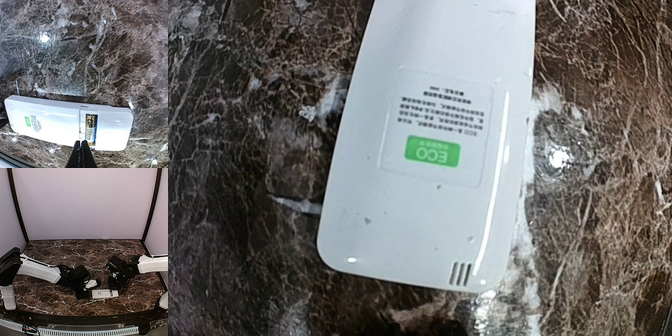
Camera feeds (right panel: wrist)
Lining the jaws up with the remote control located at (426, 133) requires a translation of 0cm to the left and 6cm up.
